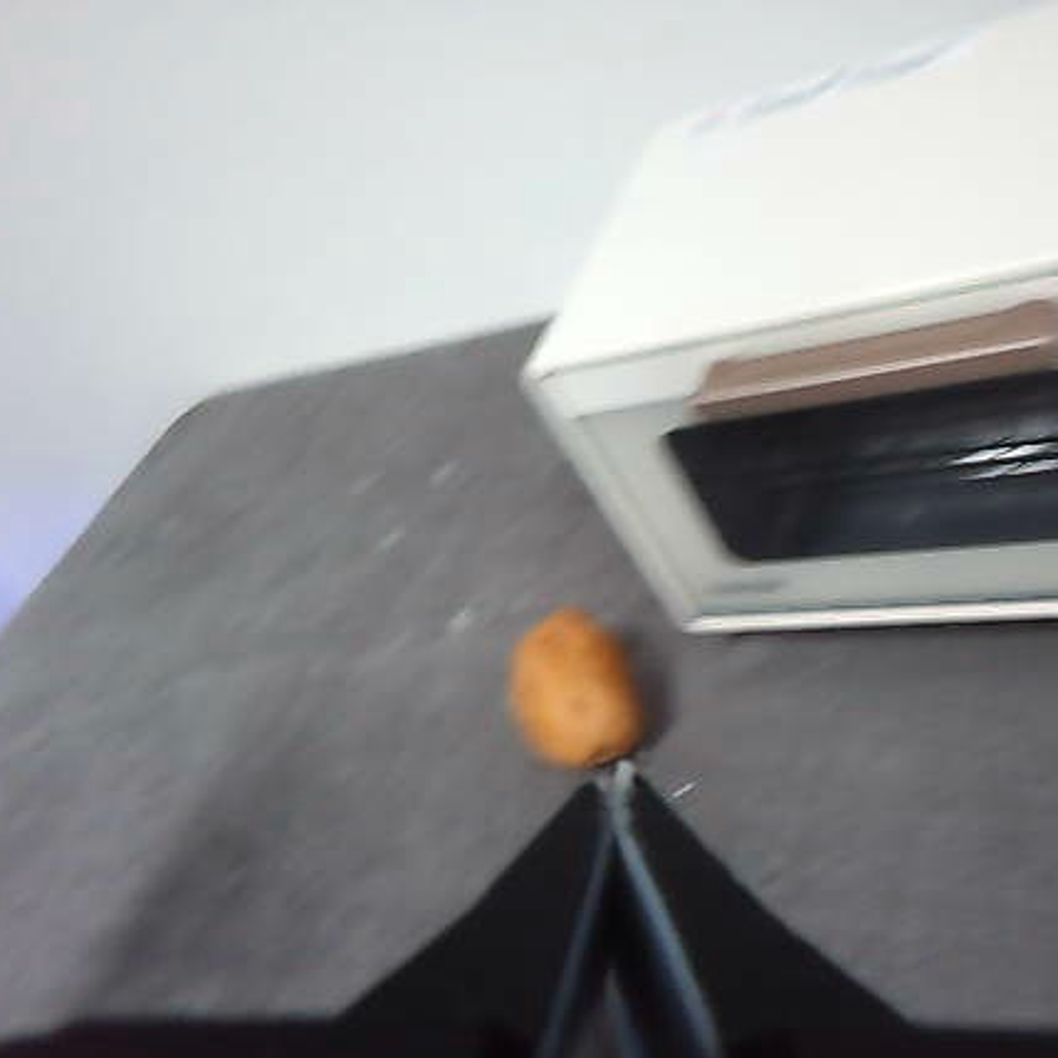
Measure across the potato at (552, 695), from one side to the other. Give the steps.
Actual span ≈ 6.4 cm
Edges: (511, 709), (628, 670)
Span in pixels = √((628 − 511)² + (709 − 670)²) = 123 px
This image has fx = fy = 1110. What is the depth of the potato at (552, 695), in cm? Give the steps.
Distance = focal length × actual span ÷ span in pixels = 1110 × 6.4 ÷ 123 = 57.8 cm
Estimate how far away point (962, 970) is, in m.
0.424
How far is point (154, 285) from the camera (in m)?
1.045
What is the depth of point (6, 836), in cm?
75.9
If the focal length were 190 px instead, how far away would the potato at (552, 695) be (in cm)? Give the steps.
Distance = focal length × actual span ÷ span in pixels = 190 × 6.4 ÷ 123 = 9.9 cm
